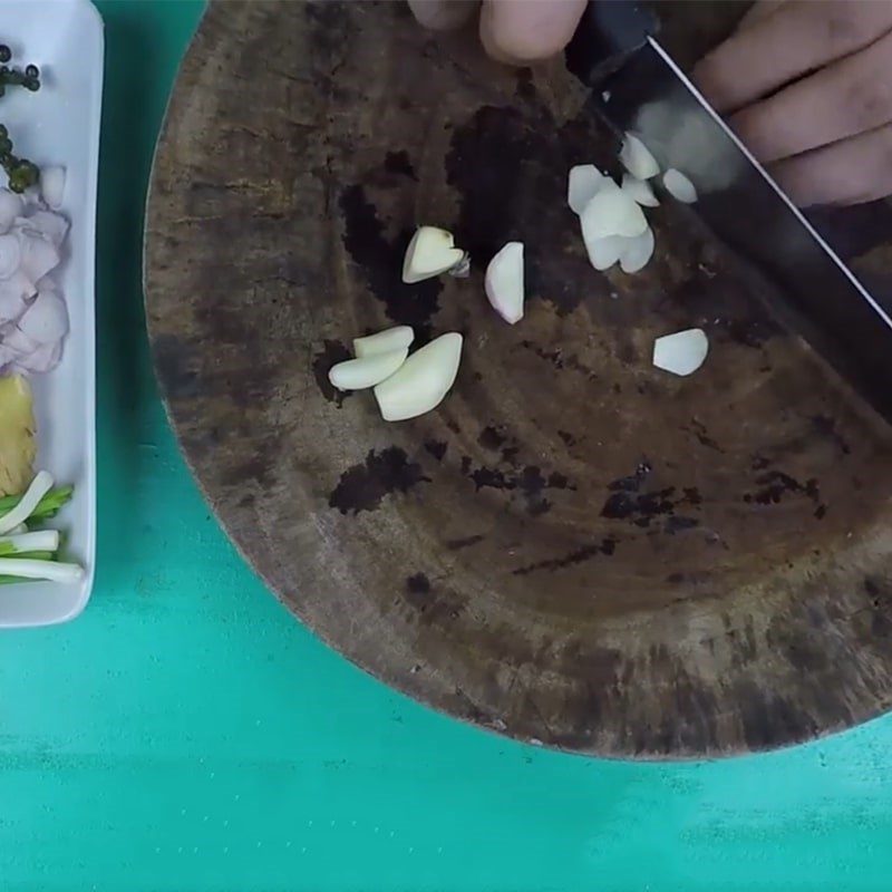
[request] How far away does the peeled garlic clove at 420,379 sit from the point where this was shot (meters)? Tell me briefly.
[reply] Maybe 0.447 m.
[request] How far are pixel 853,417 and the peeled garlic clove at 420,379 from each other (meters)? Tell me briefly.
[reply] Best guess: 0.126 m.
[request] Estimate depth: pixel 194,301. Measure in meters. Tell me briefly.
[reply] 0.427 m, roughly.
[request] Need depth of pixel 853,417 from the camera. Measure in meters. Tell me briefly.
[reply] Estimated at 0.460 m.
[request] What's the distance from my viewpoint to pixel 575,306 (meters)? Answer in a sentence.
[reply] That's 0.463 m.
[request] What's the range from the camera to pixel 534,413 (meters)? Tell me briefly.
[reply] Around 0.459 m.
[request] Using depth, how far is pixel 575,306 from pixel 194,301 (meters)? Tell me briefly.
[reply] About 0.111 m apart.
